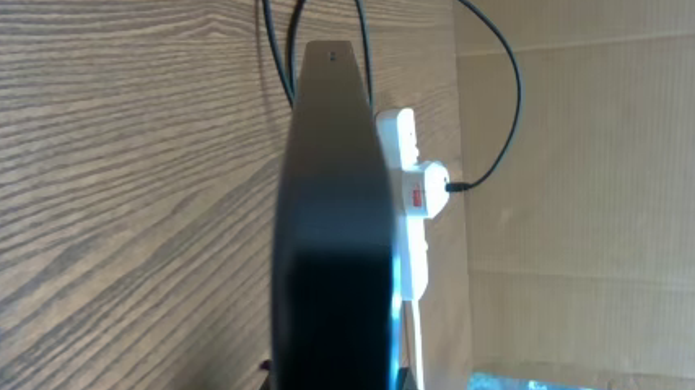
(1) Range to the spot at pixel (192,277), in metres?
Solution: 0.277 m.
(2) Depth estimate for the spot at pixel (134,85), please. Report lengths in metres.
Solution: 0.241 m.
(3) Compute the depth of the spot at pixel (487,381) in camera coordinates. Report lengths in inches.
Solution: 40.6 in.
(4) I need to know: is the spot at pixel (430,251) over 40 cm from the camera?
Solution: Yes.
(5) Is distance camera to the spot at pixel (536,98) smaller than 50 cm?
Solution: No.
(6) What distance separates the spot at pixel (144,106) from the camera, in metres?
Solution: 0.246 m.
